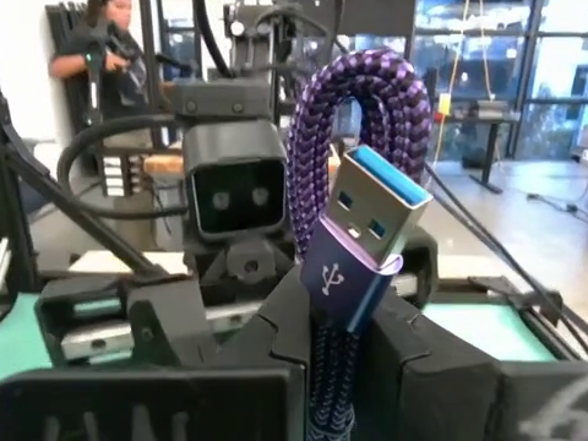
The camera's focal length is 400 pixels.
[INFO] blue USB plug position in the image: x=364, y=233
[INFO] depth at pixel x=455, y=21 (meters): 4.15
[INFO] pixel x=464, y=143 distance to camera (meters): 4.47
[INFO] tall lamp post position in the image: Tall lamp post not visible.
